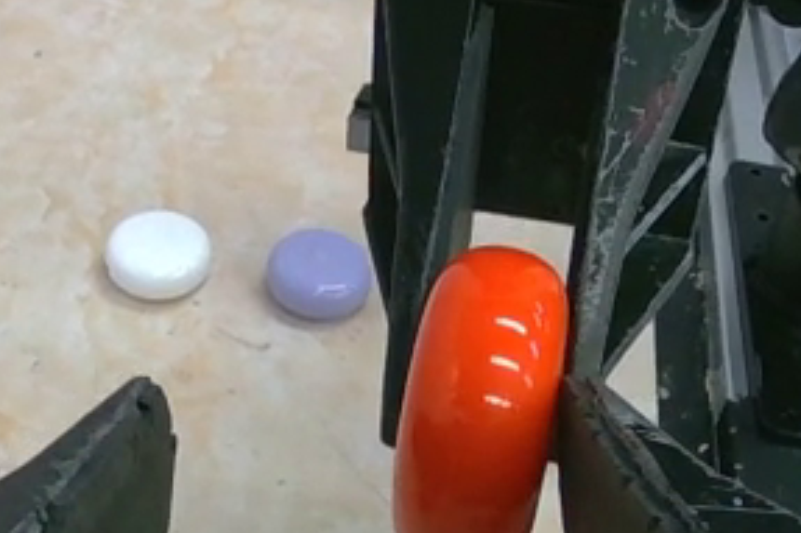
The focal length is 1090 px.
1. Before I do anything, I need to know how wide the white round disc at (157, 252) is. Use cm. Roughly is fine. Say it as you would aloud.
five centimetres
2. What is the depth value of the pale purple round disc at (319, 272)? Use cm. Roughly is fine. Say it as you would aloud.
fifty centimetres
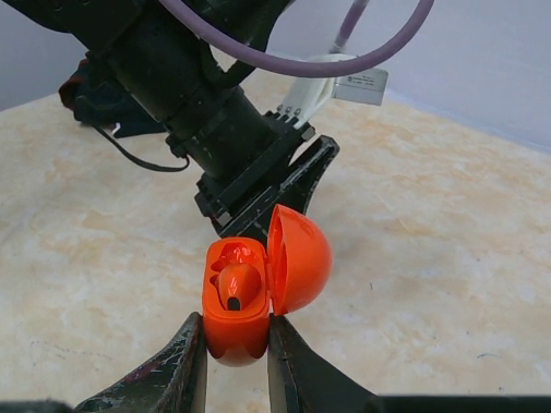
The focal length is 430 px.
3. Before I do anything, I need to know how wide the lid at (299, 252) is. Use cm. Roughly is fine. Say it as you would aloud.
two centimetres
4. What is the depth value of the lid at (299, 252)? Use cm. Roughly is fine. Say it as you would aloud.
twelve centimetres
